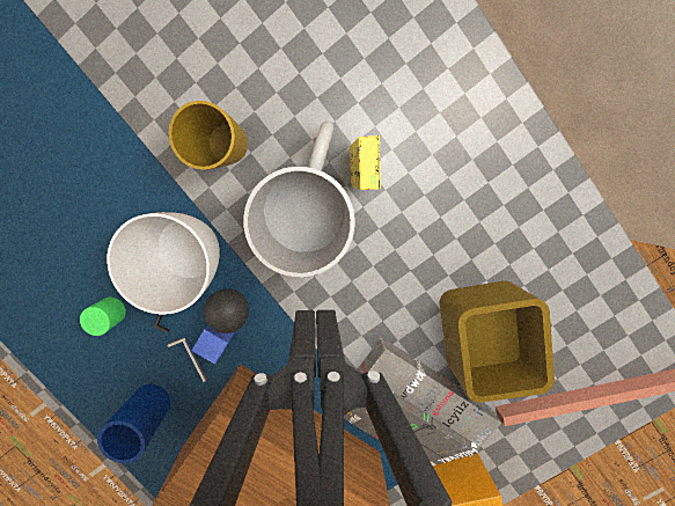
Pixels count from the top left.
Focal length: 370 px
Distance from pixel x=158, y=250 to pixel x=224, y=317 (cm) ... 9.3
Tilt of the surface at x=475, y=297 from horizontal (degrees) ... 90
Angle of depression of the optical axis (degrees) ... 77
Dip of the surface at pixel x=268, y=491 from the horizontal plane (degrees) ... 0
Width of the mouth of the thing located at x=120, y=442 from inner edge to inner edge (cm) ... 3.5
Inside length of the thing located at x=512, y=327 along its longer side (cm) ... 7.3
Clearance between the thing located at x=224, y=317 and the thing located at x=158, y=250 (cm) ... 1.1
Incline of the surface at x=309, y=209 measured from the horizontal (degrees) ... 0
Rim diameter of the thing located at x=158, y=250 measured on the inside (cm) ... 7.5
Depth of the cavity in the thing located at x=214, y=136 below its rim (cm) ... 6.9
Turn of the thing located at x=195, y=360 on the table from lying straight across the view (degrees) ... 68
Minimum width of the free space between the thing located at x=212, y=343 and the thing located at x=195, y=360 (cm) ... 1.1
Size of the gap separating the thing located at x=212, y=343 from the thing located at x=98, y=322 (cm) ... 7.6
